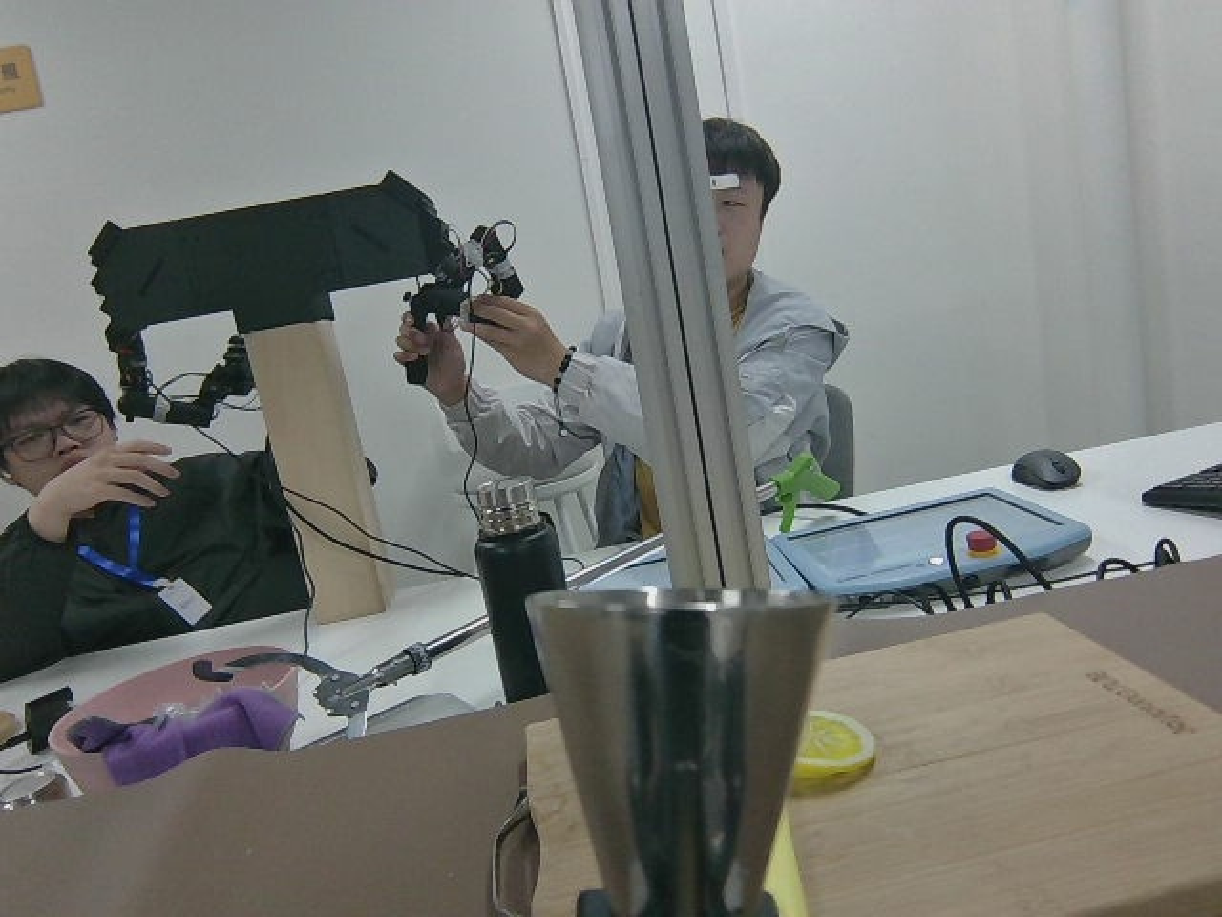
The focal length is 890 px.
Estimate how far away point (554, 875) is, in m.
0.387
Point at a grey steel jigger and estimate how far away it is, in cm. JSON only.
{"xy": [680, 686], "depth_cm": 11.6}
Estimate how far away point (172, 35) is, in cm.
222.4
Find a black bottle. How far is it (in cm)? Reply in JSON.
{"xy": [520, 564], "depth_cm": 71.1}
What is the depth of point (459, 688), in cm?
86.6
